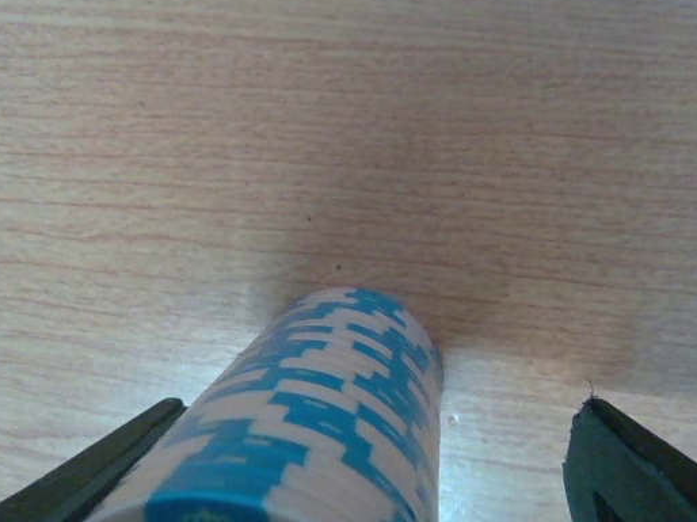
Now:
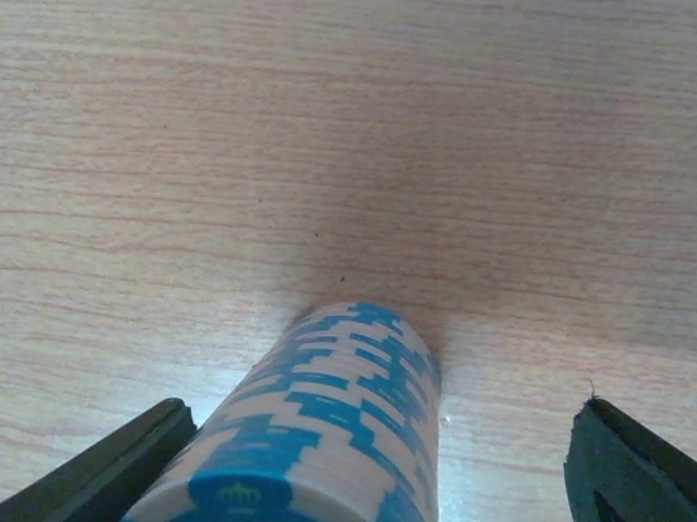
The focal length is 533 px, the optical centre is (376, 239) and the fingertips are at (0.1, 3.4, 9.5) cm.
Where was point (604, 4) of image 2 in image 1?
out of view
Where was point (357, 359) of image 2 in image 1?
[354, 354]
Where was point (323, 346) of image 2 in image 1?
[316, 337]
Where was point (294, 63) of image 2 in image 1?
[281, 29]
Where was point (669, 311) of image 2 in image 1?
out of view
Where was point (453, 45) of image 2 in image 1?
[456, 4]
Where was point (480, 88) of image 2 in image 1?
[487, 53]
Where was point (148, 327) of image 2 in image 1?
[131, 322]
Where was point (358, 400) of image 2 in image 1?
[354, 404]
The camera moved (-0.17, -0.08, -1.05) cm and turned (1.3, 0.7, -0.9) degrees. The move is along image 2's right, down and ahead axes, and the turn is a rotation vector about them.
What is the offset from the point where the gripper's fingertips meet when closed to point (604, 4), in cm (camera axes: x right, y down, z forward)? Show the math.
In image 1: out of view, so can't triangulate
Estimated depth ~ 10.5 cm
Right of the camera = (x - centre x) * depth / focal length = (604 - 376) * 10.5 / 533 = 4.5 cm
Down from the camera = (y - centre y) * depth / focal length = (4 - 239) * 10.5 / 533 = -4.6 cm
Offset = (right, down, depth) - fingertips = (4.5, -4.6, 10.5) - (0.1, 3.4, 9.5) = (4.4, -8.0, 1.0) cm
Is that point where the fingertips would close? no
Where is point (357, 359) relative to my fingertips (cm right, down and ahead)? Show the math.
In image 1: (354, 354)
Lens distortion: small
Without the rotation = (354, 354) rotated by (-1.3, -0.7, 0.9) degrees = (345, 366)
Disparity in x = 345 - 357 = -12 px
Pixels from centre = 345 - 376 = -31 px
Depth = (focal length * move right - pixels from centre * move ahead) / disparity = (533 * (-0.17) - (-31) * (-1.05)) / (-12) = (-90.61 - 32.55) / (-12) = -123.16 / (-12) = 10.3 cm
Right of the camera = (x - centre x) * depth / focal length = (357 - 376) * 10.3 / 533 = -0.4 cm
Down from the camera = (y - centre y) * depth / focal length = (359 - 239) * 10.3 / 533 = 2.3 cm
Offset = (right, down, depth) - fingertips = (-0.4, 2.3, 10.3) - (0.1, 3.4, 9.5) = (-0.5, -1.1, 0.8) cm
Is that point where the fingertips would close? maybe
